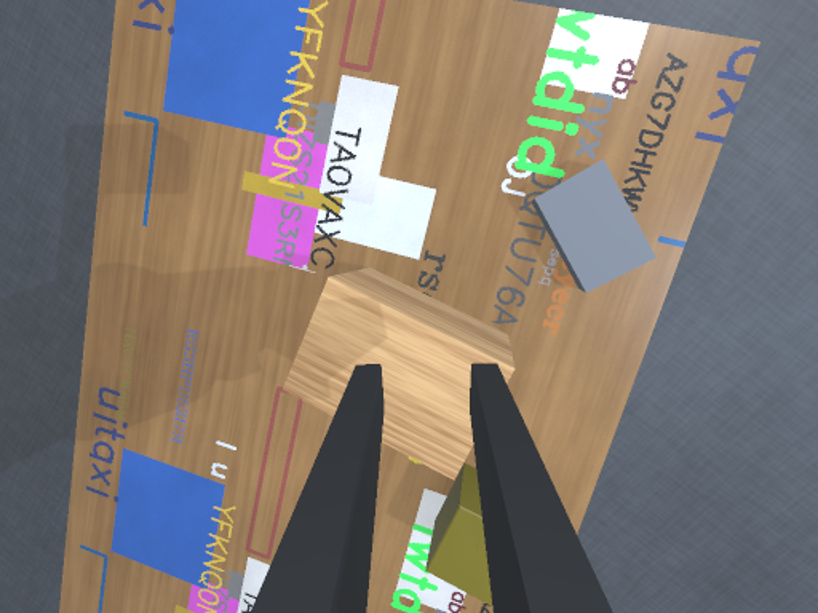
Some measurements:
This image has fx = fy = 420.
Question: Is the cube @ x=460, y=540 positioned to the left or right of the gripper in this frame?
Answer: right

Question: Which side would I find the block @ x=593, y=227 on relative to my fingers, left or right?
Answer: right

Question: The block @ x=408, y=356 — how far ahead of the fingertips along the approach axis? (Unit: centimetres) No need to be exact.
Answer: 5

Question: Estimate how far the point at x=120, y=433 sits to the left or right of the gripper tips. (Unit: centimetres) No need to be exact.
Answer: left 19

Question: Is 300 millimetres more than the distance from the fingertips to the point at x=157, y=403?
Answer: yes

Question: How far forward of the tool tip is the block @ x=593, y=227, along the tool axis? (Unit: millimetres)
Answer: 96

